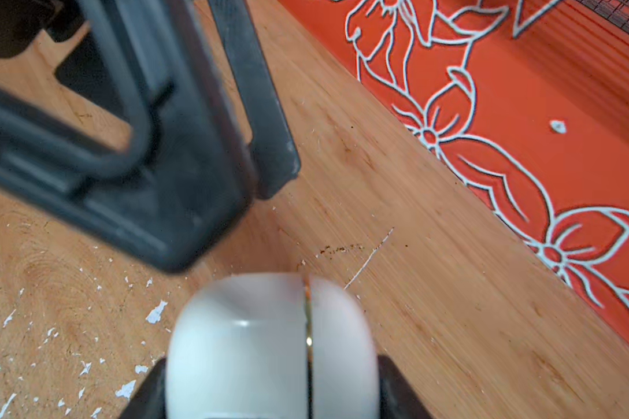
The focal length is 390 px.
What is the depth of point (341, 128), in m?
0.574
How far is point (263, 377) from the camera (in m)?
0.074
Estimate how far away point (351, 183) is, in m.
0.499
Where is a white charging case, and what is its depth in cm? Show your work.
Position in the image: (273, 372)
Edges: (165, 393), (378, 393)
Size in the image = 378 − 165 = 213 px
Physical size ≈ 4.3 cm
Distance = focal length × physical size / size in the image = 390 × 4.3 / 213 = 7.9 cm
